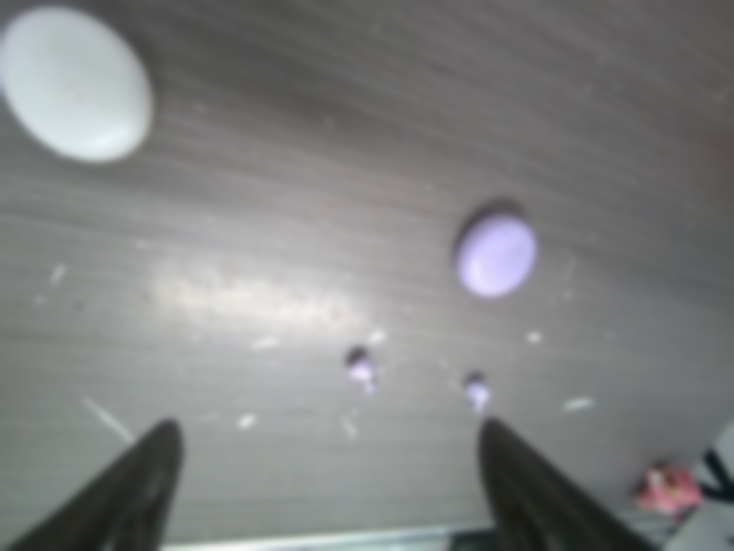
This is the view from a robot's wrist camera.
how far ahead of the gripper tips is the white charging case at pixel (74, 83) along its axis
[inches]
2.8

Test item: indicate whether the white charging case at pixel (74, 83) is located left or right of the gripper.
left

